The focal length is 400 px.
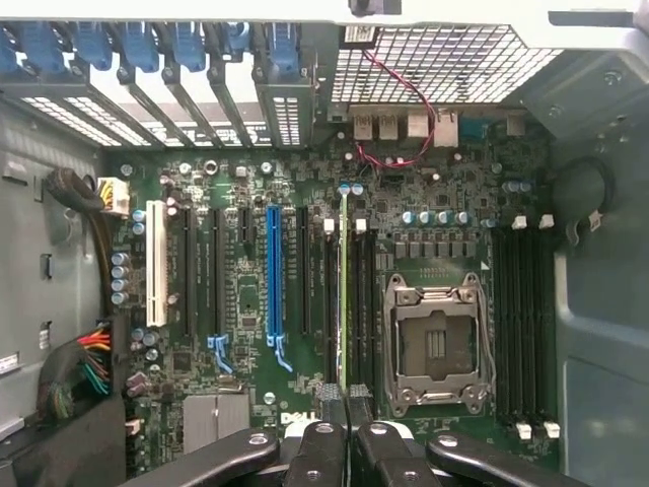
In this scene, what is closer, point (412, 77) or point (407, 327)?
point (412, 77)

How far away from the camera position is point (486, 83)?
231 millimetres

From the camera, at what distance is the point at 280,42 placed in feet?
0.56

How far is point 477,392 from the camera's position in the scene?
0.29 m

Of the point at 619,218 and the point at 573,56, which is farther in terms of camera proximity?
the point at 619,218

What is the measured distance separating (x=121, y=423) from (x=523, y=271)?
29.5 cm

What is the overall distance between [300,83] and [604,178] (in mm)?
195

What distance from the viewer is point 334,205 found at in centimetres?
29.1

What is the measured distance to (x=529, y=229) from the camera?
287 millimetres

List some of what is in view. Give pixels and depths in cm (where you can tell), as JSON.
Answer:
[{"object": "processor socket", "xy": [436, 346], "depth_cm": 28.8}, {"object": "red cable", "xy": [432, 118]}]

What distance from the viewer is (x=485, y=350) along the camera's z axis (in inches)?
11.44

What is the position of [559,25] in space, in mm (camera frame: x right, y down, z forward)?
(98, -92, 163)

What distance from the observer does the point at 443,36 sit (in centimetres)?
18.1

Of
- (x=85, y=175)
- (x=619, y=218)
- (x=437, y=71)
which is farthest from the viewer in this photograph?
(x=85, y=175)

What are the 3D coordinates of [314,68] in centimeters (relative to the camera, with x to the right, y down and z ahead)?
(-0.4, -8.3, 18.3)

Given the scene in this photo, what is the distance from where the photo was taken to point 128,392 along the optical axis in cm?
26.9

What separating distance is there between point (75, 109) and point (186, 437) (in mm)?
217

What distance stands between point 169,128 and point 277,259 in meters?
0.11
